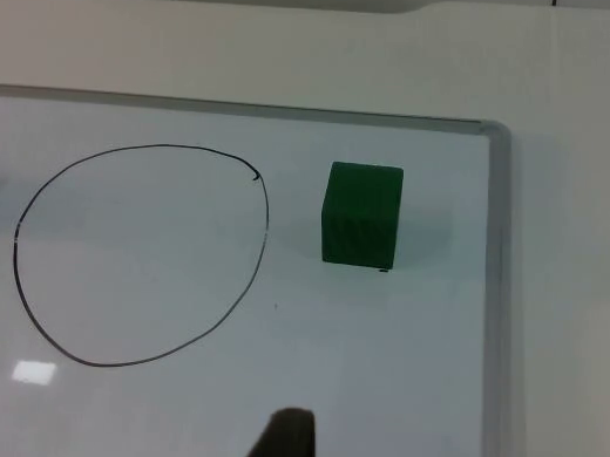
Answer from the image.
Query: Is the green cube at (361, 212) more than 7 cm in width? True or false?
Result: False
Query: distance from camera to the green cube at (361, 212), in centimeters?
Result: 45.1
